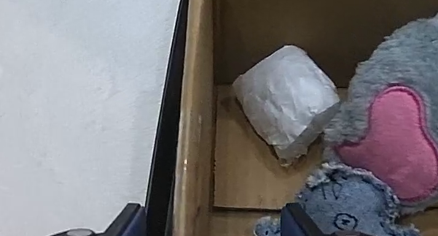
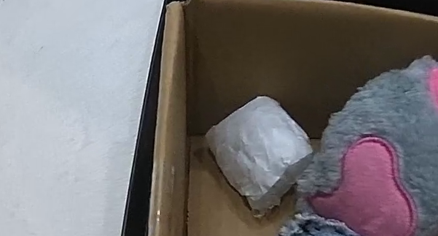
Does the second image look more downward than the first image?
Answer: no
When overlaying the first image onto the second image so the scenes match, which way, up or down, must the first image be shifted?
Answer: down
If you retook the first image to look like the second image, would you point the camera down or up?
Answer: up
